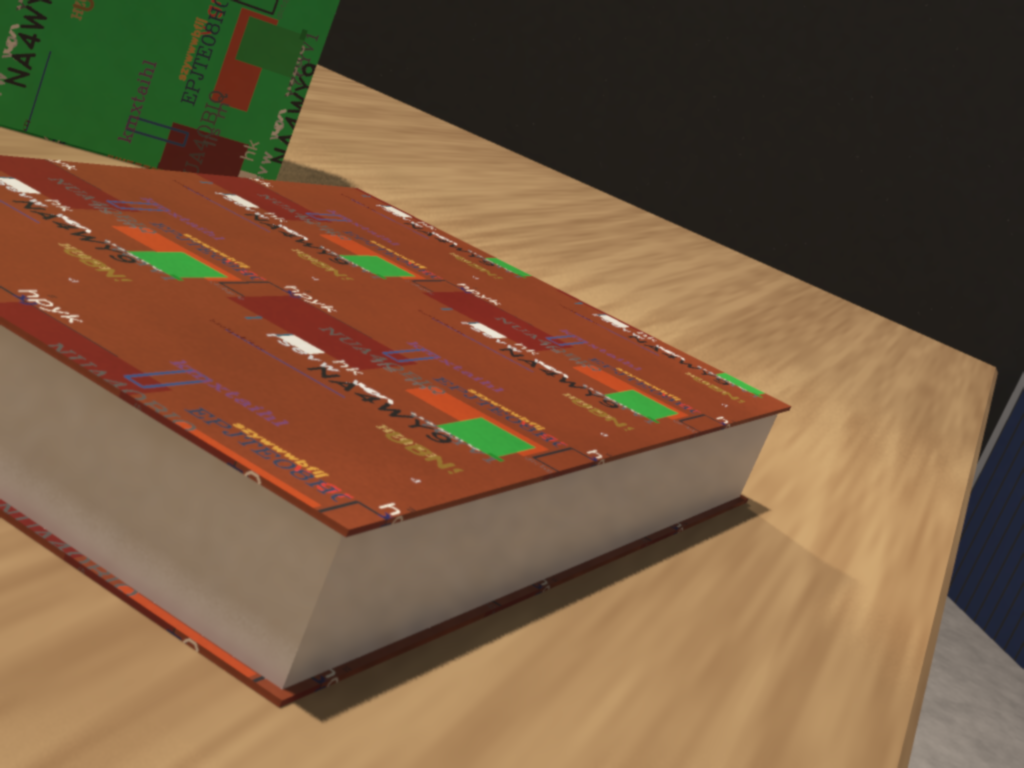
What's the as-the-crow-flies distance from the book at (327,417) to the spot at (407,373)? 0.035m.
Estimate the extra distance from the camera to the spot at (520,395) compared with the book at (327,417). 0.047m.
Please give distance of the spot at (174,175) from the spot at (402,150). 0.328m.
